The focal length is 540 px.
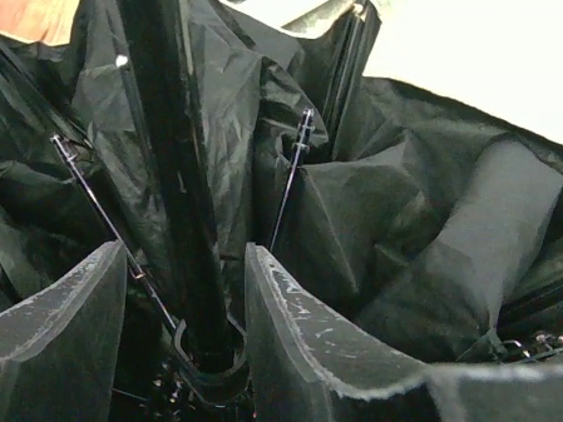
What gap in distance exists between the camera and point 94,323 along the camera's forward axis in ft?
0.33

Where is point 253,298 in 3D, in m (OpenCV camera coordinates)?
(-0.006, 0.019, 0.118)

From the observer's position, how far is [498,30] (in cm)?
46.3

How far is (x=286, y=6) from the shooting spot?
485 mm

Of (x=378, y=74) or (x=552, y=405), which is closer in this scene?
(x=552, y=405)

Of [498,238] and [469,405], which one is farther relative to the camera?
[498,238]

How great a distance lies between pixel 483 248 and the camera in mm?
205

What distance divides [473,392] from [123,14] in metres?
0.07

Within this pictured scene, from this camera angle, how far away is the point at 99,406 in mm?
108

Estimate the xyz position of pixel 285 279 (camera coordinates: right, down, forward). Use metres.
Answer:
(0.000, 0.014, 0.115)

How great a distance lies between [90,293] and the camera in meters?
0.10

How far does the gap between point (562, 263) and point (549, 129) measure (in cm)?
24.0

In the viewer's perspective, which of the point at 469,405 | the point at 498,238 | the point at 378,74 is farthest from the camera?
the point at 378,74

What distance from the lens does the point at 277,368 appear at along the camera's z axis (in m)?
0.08

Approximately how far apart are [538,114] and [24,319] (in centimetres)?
42.6

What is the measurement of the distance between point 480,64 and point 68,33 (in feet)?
1.18

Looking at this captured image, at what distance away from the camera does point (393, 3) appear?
0.48m

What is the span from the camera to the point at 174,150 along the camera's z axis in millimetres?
97

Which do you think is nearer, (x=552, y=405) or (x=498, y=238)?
(x=552, y=405)

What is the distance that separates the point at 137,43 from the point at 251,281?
0.199 ft

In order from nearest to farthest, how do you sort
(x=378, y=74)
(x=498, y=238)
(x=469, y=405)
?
(x=469, y=405) < (x=498, y=238) < (x=378, y=74)

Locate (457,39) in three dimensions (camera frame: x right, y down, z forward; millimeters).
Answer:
(142, -141, 462)
